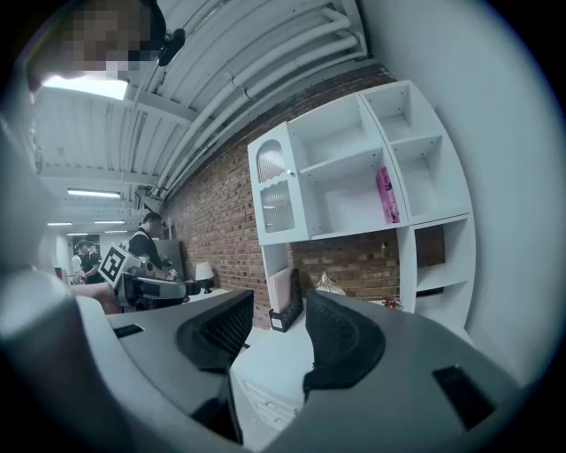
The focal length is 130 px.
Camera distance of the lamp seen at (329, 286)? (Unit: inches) Relative to the camera, the lamp seen at (329, 286) sits at a depth of 16.3 in.
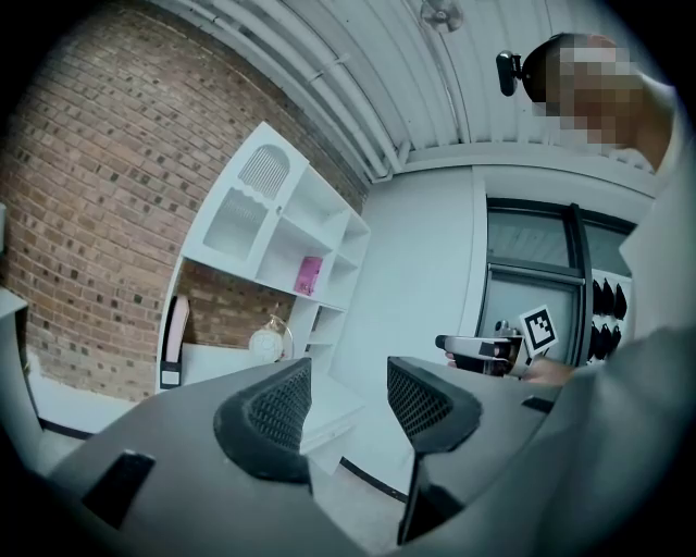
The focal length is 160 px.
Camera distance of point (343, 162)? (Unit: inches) Relative to the camera, point (343, 162) sits at a depth of 54.2 in.
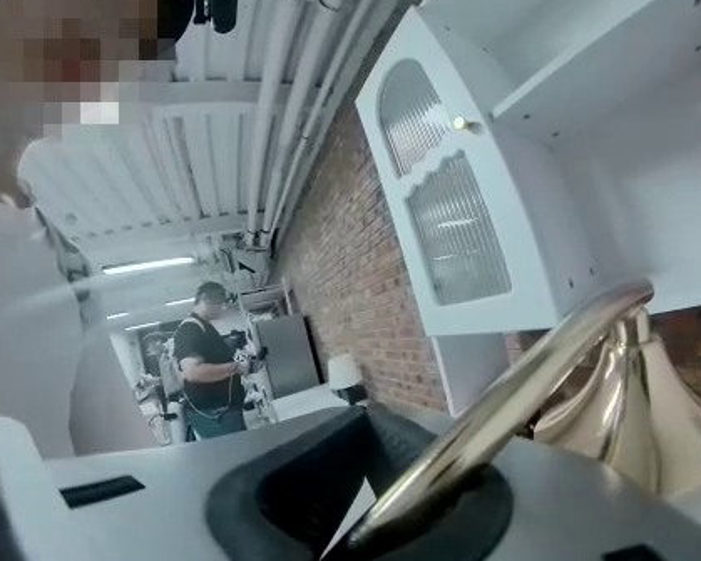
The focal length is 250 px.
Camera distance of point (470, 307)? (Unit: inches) Relative to the camera, point (470, 307) sits at a depth of 16.3 in.
